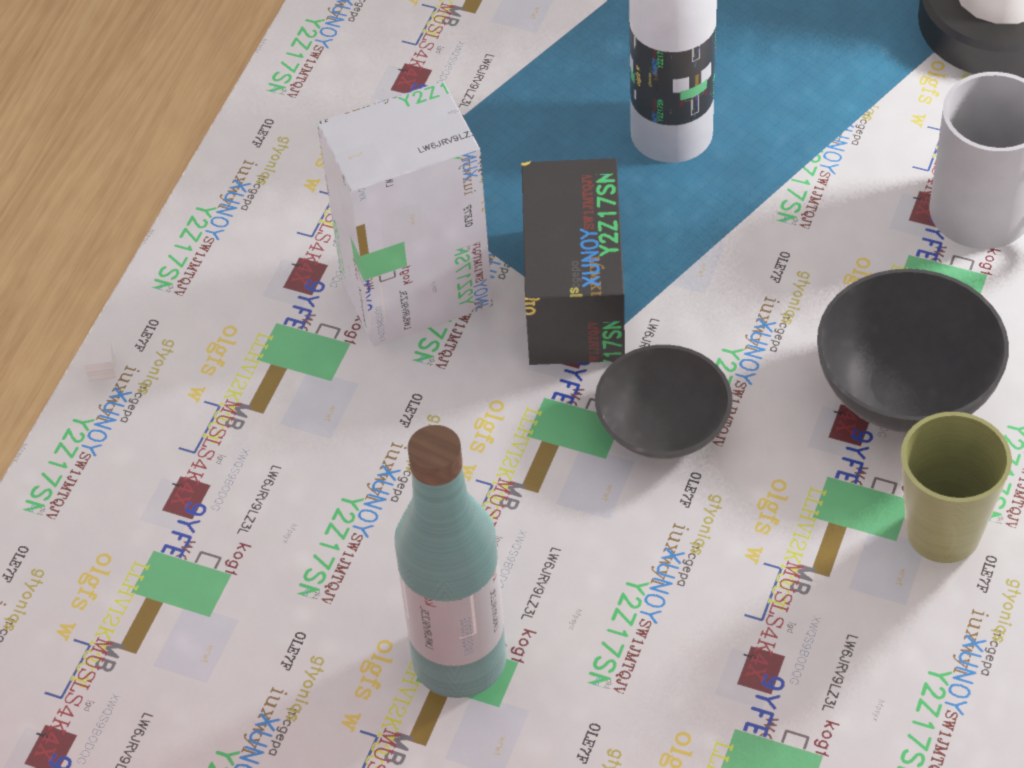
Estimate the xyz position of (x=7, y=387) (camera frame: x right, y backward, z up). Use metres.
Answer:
(-0.545, -2.748, -0.004)

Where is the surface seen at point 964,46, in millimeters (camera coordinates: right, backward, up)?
(331, -1863, 247)

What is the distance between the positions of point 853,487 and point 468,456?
25.6 cm

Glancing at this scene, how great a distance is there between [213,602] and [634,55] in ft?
1.589

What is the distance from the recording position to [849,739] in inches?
61.48

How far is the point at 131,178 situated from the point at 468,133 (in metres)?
1.335

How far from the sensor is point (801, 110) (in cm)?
187.1

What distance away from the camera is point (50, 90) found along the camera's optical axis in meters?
3.008

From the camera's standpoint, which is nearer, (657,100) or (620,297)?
(620,297)

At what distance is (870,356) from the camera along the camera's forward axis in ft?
5.670

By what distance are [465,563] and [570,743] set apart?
0.162 meters

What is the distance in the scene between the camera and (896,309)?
5.676ft

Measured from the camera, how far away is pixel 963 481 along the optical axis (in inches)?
64.47

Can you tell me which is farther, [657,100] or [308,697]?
[657,100]

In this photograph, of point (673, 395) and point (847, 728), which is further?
point (673, 395)

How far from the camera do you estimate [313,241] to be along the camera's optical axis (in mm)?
1817

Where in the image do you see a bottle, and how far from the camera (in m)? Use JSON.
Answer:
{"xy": [449, 573], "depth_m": 1.477}

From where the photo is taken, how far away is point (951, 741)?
1558mm
